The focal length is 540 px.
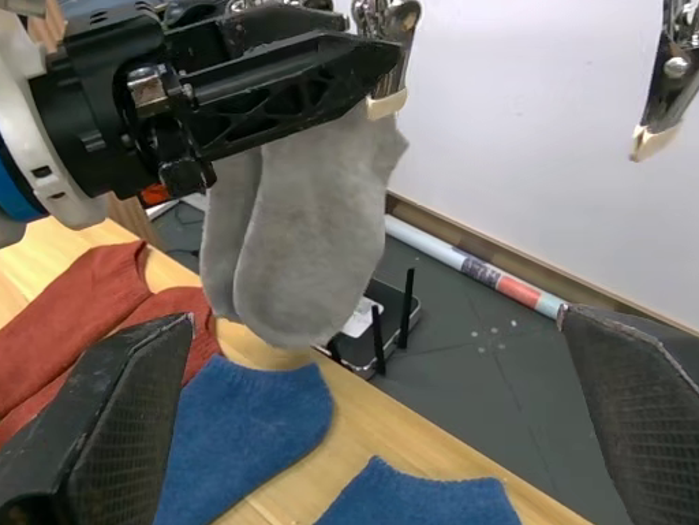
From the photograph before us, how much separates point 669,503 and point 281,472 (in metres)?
0.274

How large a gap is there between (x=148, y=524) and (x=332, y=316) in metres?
0.231

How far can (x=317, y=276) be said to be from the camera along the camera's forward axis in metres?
0.282

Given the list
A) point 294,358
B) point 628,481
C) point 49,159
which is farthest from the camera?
point 294,358

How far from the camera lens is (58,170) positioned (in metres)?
0.154

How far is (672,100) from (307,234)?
0.157 m

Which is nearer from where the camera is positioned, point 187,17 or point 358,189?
point 187,17

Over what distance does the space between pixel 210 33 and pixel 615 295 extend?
1.128 m

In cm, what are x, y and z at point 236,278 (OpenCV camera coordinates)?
(-5.8, 0.8, 27.1)

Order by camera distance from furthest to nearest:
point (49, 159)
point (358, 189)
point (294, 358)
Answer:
point (294, 358), point (358, 189), point (49, 159)

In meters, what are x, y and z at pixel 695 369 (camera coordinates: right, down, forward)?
(0.046, 0.014, 0.071)

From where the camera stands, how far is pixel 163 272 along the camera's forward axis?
1.437ft

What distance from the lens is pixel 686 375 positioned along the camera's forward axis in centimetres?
7.0

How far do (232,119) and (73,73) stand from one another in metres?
0.048

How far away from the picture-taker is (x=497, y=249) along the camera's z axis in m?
1.267

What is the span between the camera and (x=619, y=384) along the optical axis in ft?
0.278

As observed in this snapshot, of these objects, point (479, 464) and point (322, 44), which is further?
point (479, 464)

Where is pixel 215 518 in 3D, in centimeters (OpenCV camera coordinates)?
(-7.6, 14.4, 29.5)

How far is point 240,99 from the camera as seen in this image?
15.7 cm

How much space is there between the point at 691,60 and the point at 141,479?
0.201m

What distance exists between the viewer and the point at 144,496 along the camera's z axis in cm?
7.5

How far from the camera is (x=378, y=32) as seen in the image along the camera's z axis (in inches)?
7.34
